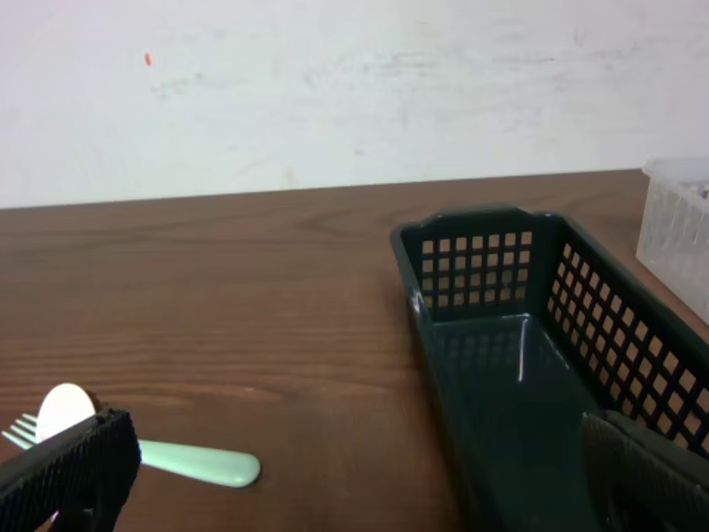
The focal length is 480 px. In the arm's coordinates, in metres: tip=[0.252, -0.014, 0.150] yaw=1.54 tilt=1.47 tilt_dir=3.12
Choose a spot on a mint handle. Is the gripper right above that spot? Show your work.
Mint handle: at (197, 464)
Where the gripper would land: below the picture
Error right in the picture: about -0.096 m
Error up in the picture: about 0.111 m
Picture right, in the arm's axes = (cos(yaw), sin(yaw)) = (cos(1.54), sin(1.54)) = (0.031, 1.000)
Picture up, in the arm's axes = (-sin(yaw), cos(yaw)) = (-1.000, 0.031)
Move = error right * picture right + error up * picture up = -0.096 * (0.031, 1.000) + 0.111 * (-1.000, 0.031) = (-0.114, -0.093) m
Goal = tip + move = (0.252, -0.014) + (-0.114, -0.093) = (0.138, -0.107) m
Distance to move = sqrt((-0.114)^2 + (-0.093)^2) = 0.147 m
Lined up (within 0.02 m)? 0.147 >= 0.02, so no
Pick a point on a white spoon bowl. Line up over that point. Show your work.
White spoon bowl: at (65, 410)
Where the gripper would land: below the picture
Error right in the picture: about -0.192 m
Error up in the picture: about 0.147 m
Picture right, in the arm's axes = (cos(yaw), sin(yaw)) = (cos(1.54), sin(1.54)) = (0.031, 1.000)
Picture up, in the arm's axes = (-sin(yaw), cos(yaw)) = (-1.000, 0.031)
Move = error right * picture right + error up * picture up = -0.192 * (0.031, 1.000) + 0.147 * (-1.000, 0.031) = (-0.153, -0.187) m
Goal = tip + move = (0.252, -0.014) + (-0.153, -0.187) = (0.099, -0.201) m
Distance to move = sqrt((-0.153)^2 + (-0.187)^2) = 0.242 m
Lined up before moving (within 0.02 m)? 0.242 >= 0.02, so no
